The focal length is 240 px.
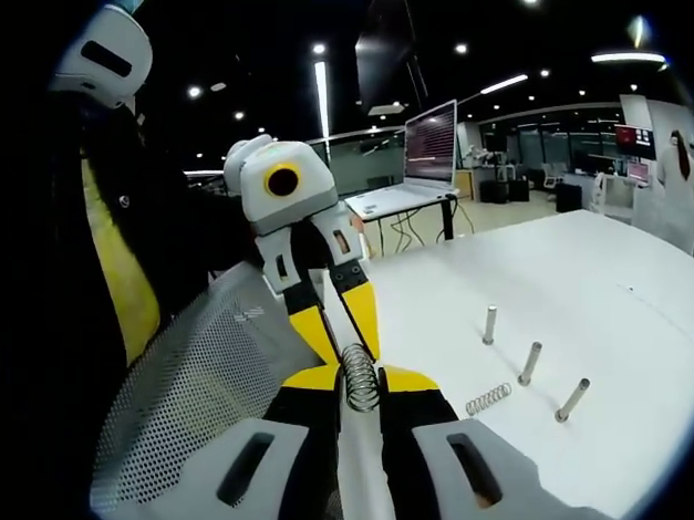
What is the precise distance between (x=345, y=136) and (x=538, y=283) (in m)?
5.841

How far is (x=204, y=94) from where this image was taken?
2.497m

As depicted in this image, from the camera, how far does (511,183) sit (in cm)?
376.1

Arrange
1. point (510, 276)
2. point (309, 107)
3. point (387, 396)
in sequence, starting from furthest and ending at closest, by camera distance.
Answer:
point (309, 107) → point (510, 276) → point (387, 396)

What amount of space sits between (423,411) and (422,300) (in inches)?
13.83

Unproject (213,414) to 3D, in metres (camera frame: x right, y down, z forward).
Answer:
(-0.109, 0.122, 0.135)

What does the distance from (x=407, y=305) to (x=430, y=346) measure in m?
0.111

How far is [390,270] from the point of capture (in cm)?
54.7

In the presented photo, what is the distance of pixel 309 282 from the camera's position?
0.170 meters

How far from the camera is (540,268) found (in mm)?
376

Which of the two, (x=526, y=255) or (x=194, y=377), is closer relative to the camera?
(x=194, y=377)

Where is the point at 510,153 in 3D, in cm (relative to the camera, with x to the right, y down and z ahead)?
(366.4, -246.2, 394.7)

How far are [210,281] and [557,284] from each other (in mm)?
569

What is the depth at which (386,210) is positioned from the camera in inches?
20.74

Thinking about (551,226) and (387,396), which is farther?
(551,226)

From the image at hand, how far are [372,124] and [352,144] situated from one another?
2.435 ft

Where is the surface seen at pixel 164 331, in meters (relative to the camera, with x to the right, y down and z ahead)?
(-0.162, 0.061, 0.153)

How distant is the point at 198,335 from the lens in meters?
0.183

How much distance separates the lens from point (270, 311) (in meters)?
0.301

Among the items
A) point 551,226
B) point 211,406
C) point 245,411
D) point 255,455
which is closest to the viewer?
point 255,455

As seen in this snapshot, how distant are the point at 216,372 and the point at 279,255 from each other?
12.4 centimetres

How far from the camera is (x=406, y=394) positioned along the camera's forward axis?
0.079 metres

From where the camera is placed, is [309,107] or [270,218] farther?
[309,107]
